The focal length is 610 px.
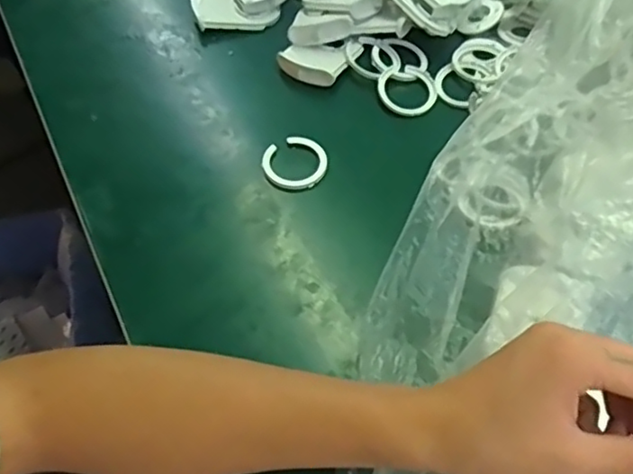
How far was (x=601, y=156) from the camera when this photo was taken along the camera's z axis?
0.427m

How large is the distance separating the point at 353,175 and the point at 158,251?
0.553ft

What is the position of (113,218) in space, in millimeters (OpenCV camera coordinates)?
(-153, -14, 459)

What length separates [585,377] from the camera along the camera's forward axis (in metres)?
0.291

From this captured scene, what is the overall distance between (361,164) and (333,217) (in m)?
0.063

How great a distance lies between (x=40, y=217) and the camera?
1203 mm

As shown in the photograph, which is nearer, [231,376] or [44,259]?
[231,376]

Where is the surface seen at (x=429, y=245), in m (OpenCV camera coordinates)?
(0.074, 0.006, 0.407)

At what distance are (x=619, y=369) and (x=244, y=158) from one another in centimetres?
31.8

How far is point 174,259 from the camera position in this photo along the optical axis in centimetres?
44.0

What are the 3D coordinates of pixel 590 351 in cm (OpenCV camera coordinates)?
(13.1, 5.5, 29.7)

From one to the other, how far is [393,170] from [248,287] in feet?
0.542

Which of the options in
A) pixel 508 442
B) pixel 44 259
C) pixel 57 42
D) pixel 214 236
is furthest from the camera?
pixel 44 259

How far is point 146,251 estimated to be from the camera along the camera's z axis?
44.3 cm

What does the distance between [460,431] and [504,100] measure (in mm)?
241

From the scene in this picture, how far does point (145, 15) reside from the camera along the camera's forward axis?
61.0 cm

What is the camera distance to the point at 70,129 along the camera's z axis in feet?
1.677

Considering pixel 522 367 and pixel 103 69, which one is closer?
pixel 522 367

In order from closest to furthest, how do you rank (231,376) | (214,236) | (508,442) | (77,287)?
(508,442) < (231,376) < (214,236) < (77,287)

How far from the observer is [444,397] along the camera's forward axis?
30.7 cm

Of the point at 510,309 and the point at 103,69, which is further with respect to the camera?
the point at 103,69

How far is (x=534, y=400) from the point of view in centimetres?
29.1

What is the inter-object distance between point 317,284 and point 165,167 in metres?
0.159
